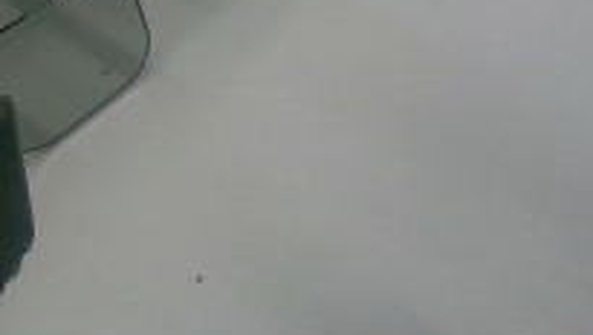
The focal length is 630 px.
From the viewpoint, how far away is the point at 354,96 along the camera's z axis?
0.20m

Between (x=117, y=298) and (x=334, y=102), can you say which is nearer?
(x=117, y=298)

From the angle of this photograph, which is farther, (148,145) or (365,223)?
(148,145)

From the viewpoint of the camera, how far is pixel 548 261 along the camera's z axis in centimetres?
15.6

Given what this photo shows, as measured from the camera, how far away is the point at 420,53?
20.6cm

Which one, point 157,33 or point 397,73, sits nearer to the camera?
point 397,73

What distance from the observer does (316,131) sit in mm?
190

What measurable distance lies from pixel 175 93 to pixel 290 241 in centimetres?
7.0

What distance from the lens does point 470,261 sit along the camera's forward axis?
0.520 ft

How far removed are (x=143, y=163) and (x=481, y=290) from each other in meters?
0.10

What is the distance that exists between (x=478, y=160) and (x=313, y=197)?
0.156 feet

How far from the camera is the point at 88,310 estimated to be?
0.16 metres

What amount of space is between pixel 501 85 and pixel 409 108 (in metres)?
0.03

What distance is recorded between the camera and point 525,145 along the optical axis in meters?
0.18

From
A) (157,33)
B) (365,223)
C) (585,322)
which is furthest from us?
(157,33)

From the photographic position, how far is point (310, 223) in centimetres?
17.0

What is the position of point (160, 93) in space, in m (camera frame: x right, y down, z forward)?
(-0.045, -0.025, 0.207)

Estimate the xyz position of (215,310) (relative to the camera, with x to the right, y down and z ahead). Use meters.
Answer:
(-0.020, 0.035, 0.157)

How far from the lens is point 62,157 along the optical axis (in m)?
0.19

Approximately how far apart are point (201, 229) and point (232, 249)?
0.01 metres

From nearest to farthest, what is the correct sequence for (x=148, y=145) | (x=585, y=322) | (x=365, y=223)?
(x=585, y=322) < (x=365, y=223) < (x=148, y=145)

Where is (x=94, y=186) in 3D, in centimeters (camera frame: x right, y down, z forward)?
(-6.0, 0.5, 18.6)
